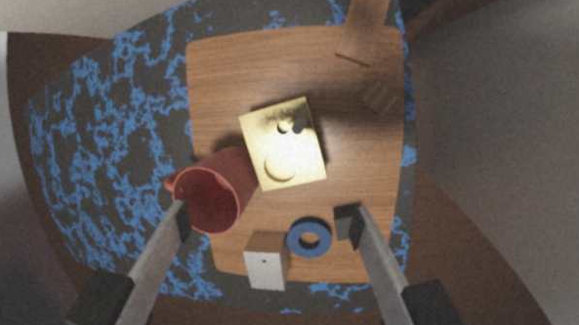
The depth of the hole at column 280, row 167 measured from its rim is 1.3 centimetres.
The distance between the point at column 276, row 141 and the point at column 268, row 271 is 19.3 centimetres.
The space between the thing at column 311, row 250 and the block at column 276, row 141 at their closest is 6.9 centimetres.
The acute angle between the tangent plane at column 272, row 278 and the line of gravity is 90 degrees.
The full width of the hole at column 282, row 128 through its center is 1.5 centimetres.
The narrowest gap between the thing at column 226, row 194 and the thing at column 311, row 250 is 7.5 centimetres.
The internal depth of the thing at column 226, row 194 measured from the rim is 10.2 centimetres.
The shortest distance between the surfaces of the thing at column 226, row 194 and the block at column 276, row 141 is 0.6 centimetres.
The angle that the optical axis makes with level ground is 71 degrees.
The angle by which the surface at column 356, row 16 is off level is 0 degrees.
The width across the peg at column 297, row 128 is 1.1 centimetres.
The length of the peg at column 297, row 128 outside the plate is 4.6 centimetres.
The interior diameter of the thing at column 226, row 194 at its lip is 7.9 centimetres.
